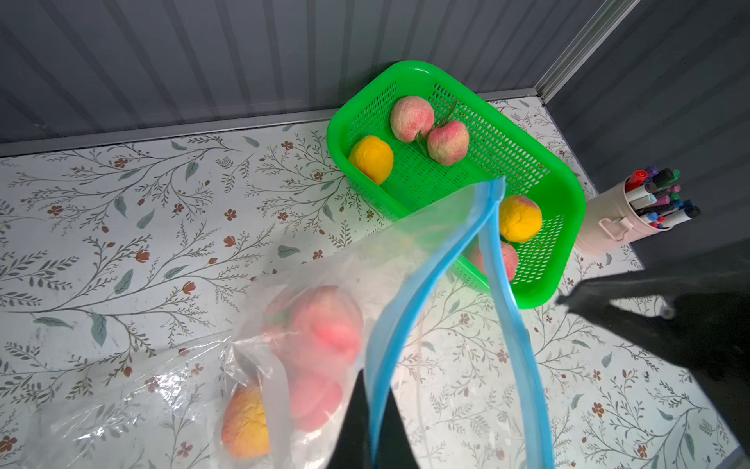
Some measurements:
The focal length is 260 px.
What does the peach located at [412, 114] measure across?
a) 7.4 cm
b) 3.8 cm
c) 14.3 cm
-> a)
